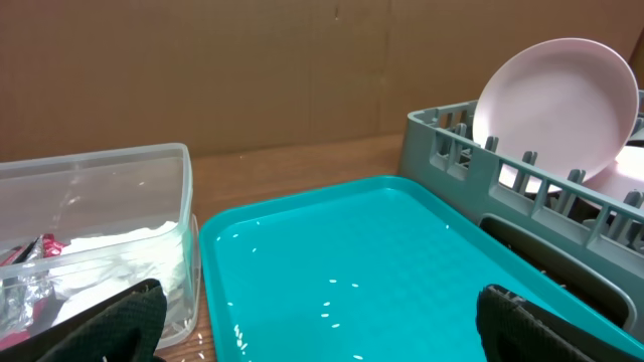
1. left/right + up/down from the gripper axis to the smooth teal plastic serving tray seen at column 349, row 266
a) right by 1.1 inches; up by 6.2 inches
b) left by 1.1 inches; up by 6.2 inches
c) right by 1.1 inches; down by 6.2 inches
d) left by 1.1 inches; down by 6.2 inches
c) right by 1.1 inches; down by 6.2 inches
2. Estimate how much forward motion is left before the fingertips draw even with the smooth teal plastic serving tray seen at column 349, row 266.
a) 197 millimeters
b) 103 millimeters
a) 197 millimeters
